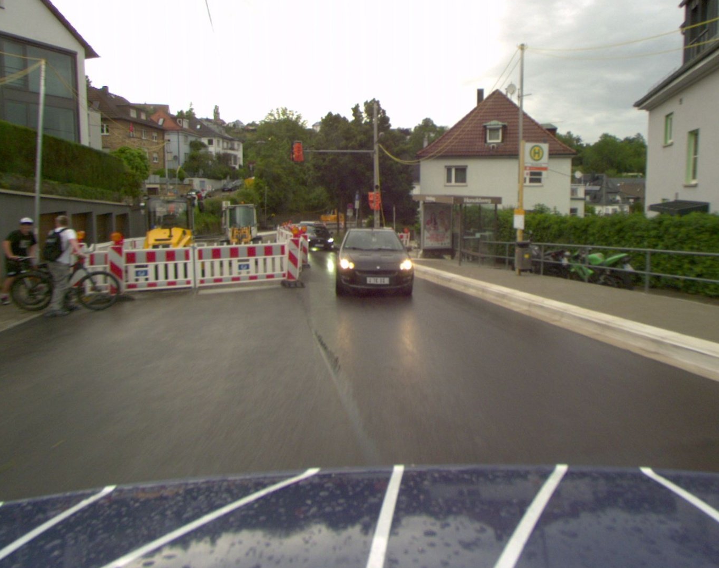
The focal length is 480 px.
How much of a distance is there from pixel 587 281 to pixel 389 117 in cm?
2274

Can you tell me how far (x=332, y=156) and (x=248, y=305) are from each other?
2110 centimetres

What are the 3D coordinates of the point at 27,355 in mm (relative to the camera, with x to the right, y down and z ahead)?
(-4444, 915, 7160)

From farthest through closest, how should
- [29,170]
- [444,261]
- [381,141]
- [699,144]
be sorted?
[381,141], [444,261], [29,170], [699,144]

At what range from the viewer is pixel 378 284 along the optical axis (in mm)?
9800

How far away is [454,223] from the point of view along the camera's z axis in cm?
1982

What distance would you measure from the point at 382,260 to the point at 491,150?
2450 centimetres

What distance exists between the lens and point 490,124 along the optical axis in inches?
1244

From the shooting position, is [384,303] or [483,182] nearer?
[384,303]

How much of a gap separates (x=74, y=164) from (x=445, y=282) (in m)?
14.7

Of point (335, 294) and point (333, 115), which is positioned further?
point (333, 115)

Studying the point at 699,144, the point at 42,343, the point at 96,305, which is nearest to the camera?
the point at 42,343

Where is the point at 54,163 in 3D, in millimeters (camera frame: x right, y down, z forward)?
(-10178, -4150, 16924)

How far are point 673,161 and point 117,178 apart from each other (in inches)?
935

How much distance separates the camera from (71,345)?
7532 mm

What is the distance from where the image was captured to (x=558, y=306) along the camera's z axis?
852cm

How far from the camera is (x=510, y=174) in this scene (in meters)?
31.4

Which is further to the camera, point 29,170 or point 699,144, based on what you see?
point 29,170

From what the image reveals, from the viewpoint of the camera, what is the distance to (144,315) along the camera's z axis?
958cm

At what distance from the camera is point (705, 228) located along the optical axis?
9.63m

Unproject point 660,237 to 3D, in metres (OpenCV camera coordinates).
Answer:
(7.37, -1.11, 11.05)

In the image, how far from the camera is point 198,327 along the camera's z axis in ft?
27.2

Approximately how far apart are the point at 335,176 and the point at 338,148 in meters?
5.17
